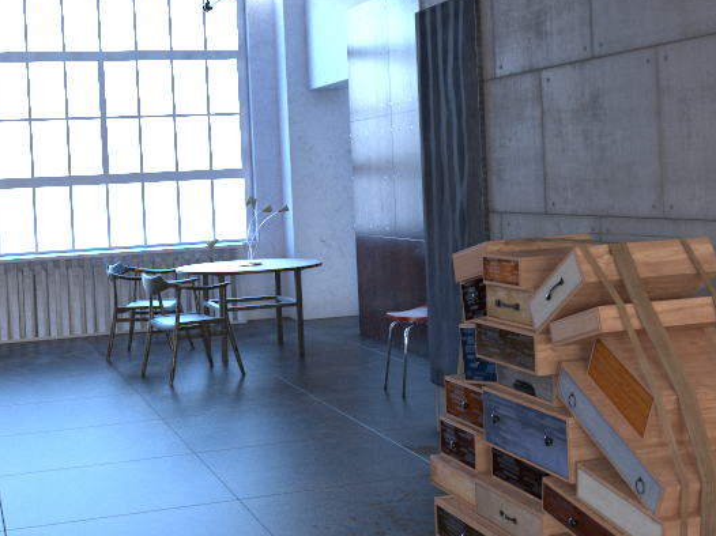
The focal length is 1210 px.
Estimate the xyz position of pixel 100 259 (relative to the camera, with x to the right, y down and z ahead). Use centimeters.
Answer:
(-269, -10, 1258)

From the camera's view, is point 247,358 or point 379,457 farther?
point 247,358

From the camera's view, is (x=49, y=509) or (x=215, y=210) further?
(x=215, y=210)

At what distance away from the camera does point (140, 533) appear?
5.48 metres

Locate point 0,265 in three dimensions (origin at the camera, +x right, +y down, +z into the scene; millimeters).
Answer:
(-3631, -24, 12263)

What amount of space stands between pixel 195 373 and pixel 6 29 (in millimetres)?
4842

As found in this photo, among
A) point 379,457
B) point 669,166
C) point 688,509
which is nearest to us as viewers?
point 688,509

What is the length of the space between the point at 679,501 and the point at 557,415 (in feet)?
2.12

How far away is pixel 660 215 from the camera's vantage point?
486cm

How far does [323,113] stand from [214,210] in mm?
1607

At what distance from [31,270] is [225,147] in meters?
2.46

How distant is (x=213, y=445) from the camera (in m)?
7.20

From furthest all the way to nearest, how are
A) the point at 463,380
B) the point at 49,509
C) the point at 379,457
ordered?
the point at 379,457
the point at 49,509
the point at 463,380

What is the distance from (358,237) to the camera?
459 inches

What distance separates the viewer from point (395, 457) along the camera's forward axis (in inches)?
263

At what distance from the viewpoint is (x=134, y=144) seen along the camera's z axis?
1297 cm

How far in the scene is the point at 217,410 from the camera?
8.28m

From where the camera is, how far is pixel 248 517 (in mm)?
5659

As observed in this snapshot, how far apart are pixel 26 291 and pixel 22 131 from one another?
5.56ft

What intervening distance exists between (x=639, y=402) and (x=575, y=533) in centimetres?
60

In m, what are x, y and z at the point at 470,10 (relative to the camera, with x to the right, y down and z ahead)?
(0.60, -1.38, 6.36)

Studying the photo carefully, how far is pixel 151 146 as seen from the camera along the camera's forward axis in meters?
13.0

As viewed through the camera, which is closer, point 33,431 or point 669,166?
point 669,166
